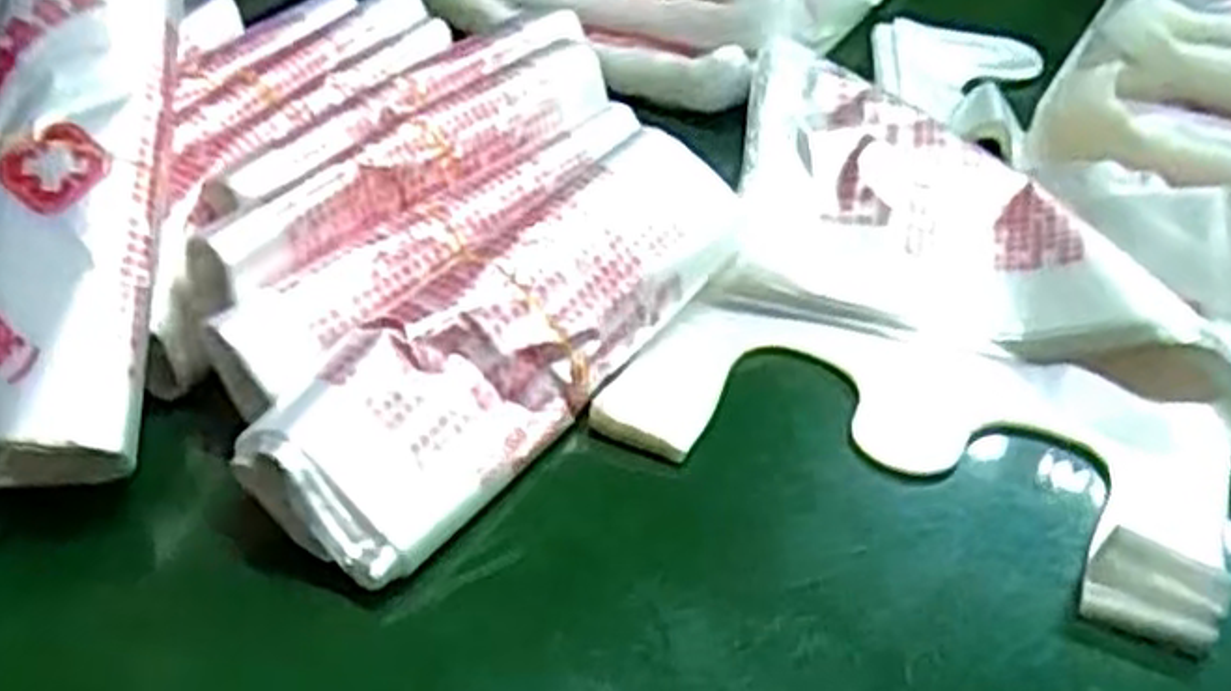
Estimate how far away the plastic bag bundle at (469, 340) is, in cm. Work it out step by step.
Opposite edges: (291, 538), (709, 165)
True span ≈ 28.6 cm
Apparent span = √((709 - 291)² + (538 - 165)²) = 560 px
Focal length ≈ 1210 px
Depth = focal length · true span / apparent span = 1210 · 28.6 / 560 = 61.8 cm
